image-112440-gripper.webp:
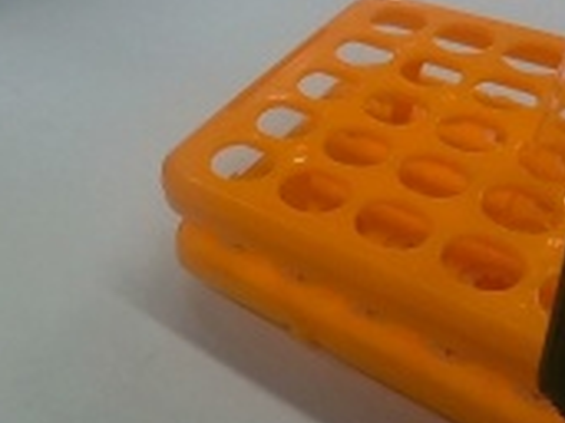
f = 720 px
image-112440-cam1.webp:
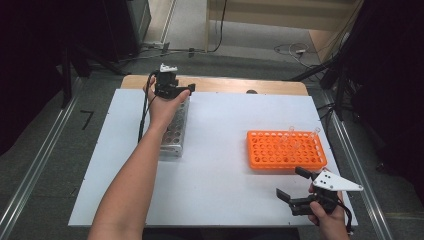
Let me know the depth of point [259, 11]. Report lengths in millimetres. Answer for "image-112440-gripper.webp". I'd say 364 mm.
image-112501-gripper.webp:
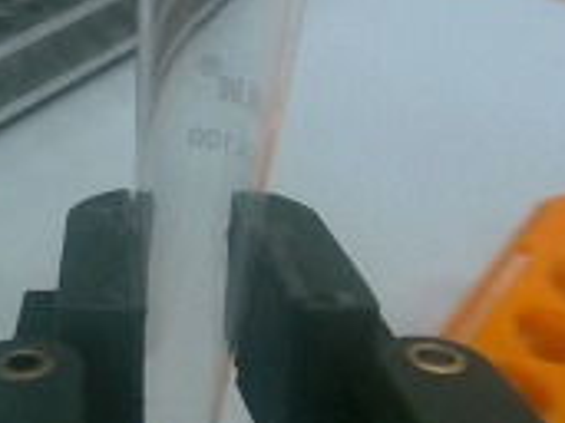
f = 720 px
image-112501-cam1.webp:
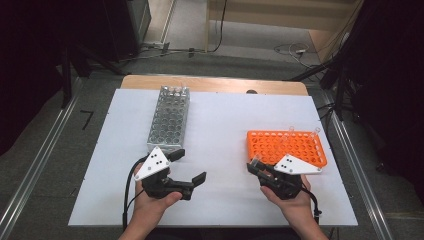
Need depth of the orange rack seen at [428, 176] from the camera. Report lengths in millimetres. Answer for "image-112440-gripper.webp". 201 mm, roughly.
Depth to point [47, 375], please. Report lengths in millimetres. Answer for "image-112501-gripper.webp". It's roughly 68 mm from the lens.
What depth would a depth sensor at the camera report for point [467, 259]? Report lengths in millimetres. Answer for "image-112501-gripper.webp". The camera is 282 mm from point [467, 259].
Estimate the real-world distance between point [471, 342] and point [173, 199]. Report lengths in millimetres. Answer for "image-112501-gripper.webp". 131 mm
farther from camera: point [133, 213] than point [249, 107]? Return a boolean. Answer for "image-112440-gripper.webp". true
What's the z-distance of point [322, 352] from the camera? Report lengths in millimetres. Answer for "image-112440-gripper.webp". That's 215 mm.
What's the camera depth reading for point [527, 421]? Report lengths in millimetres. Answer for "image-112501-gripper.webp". Roughly 69 mm.
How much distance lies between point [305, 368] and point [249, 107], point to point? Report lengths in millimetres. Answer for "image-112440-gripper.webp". Straight line: 79 mm.
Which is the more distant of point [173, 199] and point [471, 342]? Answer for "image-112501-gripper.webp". I'd go with point [471, 342].
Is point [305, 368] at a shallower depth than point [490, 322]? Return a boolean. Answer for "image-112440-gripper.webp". false
